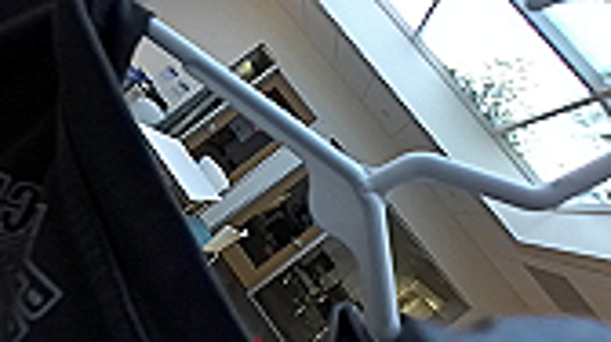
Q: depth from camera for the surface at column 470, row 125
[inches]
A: From the viewpoint of this photo, the surface at column 470, row 125 is 123.9 inches away.
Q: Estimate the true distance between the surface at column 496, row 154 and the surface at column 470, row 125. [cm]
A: Measured point to point, the surface at column 496, row 154 and the surface at column 470, row 125 are 36.1 centimeters apart.
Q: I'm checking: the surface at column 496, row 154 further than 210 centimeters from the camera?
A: yep
